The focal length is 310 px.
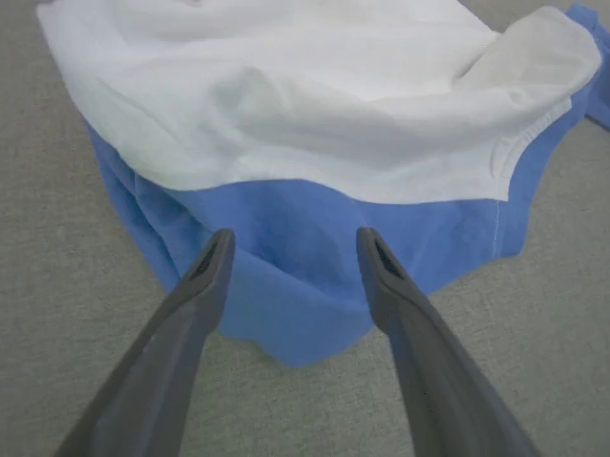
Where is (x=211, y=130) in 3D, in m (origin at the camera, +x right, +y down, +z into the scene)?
(-0.043, -0.046, 0.141)

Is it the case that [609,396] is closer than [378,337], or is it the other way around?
[378,337]

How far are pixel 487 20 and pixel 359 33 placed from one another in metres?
0.154

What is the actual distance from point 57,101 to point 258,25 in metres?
0.120

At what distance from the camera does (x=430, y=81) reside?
19.6 centimetres

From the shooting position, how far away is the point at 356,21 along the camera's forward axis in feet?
0.631

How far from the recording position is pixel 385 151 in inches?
6.59

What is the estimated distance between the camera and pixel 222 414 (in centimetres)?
13.3

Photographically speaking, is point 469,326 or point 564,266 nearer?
point 469,326

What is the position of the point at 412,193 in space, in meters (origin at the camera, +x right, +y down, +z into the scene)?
(0.060, -0.020, 0.179)

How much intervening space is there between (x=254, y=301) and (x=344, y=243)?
0.050 m

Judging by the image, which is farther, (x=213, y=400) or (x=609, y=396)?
(x=609, y=396)

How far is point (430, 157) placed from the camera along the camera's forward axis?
0.593 ft

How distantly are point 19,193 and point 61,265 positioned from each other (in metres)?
0.044

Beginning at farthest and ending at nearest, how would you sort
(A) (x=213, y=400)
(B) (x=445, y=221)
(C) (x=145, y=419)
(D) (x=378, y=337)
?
(B) (x=445, y=221) → (D) (x=378, y=337) → (A) (x=213, y=400) → (C) (x=145, y=419)

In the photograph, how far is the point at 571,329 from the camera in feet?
0.607

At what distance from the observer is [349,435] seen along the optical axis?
143 millimetres

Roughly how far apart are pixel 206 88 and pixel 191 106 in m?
0.011

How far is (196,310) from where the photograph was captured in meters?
0.079

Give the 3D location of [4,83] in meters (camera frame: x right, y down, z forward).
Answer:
(-0.168, -0.081, 0.154)

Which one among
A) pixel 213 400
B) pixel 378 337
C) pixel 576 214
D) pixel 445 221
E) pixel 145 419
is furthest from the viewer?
pixel 576 214

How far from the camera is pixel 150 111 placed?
13.2cm

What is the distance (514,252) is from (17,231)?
0.857ft
